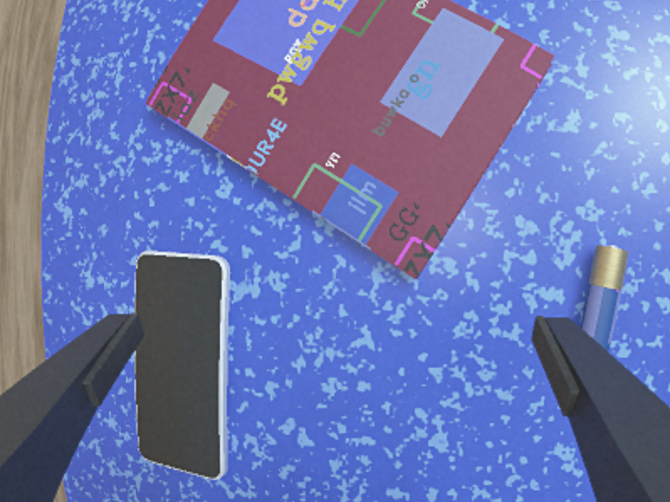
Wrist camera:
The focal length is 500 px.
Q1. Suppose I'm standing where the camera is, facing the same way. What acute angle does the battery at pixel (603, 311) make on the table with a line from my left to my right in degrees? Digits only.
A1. 80

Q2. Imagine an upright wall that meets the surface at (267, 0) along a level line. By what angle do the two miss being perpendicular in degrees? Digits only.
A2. 0

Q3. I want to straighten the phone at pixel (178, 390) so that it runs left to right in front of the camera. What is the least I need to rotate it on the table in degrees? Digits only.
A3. 86

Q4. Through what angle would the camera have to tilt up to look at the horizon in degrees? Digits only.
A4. 73

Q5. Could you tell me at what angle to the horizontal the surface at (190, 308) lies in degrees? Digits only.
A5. 0

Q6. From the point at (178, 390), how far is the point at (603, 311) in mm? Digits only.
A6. 255

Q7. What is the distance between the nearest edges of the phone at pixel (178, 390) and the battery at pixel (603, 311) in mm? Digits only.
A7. 200

